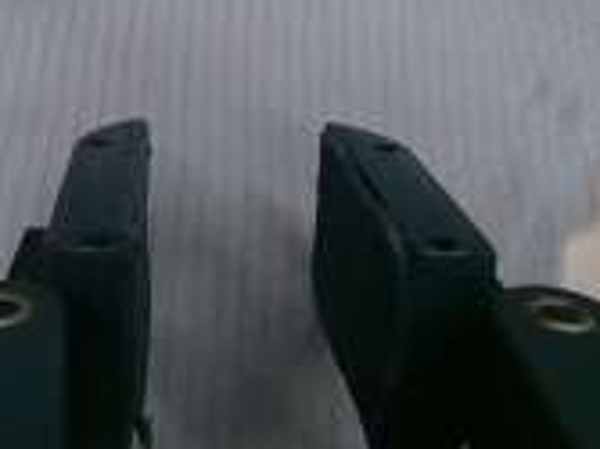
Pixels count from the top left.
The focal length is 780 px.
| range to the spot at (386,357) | 0.079 m |
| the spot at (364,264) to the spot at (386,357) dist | 0.010 m |
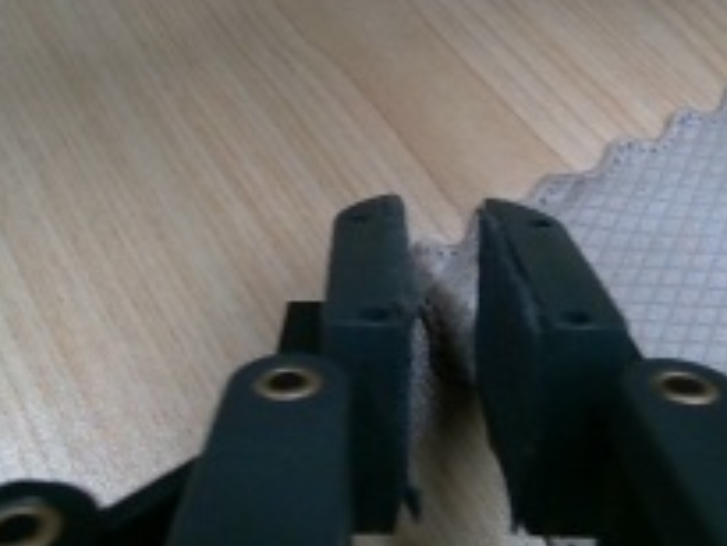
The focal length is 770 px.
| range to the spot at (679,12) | 0.146 m |
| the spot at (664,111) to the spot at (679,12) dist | 0.026 m |
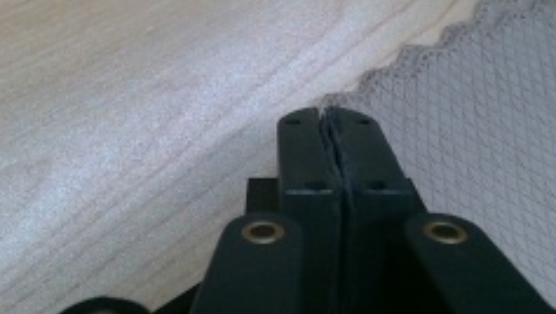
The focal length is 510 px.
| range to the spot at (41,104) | 0.110 m |
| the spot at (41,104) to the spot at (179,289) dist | 0.050 m |
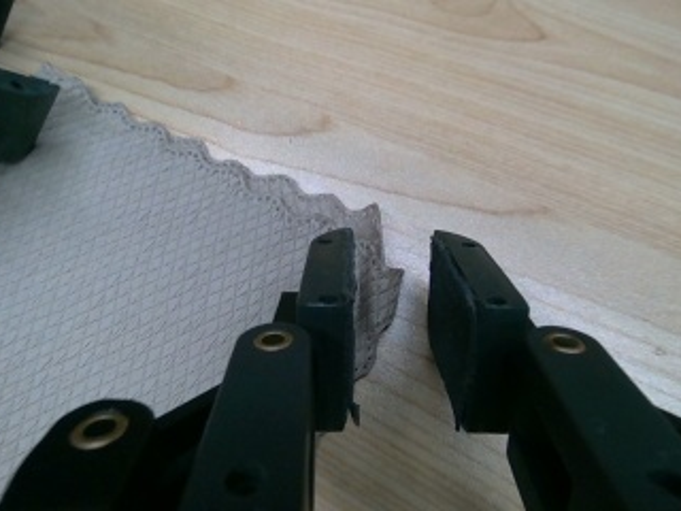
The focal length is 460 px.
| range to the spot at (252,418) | 0.055 m |
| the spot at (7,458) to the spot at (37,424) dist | 0.009 m |
